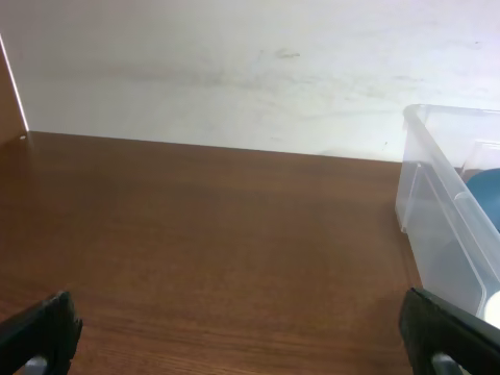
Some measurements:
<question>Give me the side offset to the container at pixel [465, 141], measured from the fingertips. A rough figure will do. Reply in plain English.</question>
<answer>The lateral move that lines the hand up with the container is 281 mm right.</answer>
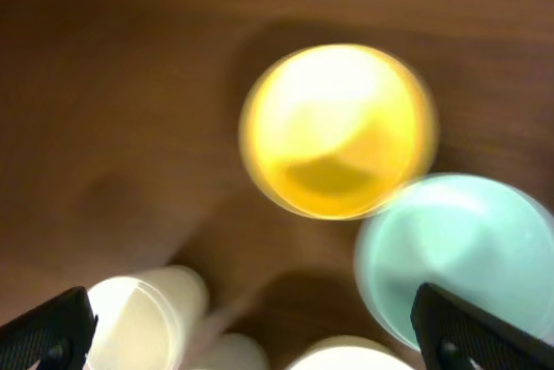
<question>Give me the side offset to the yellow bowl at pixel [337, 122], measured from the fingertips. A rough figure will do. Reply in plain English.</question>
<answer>The lateral move that lines the hand up with the yellow bowl is 66 mm right.</answer>
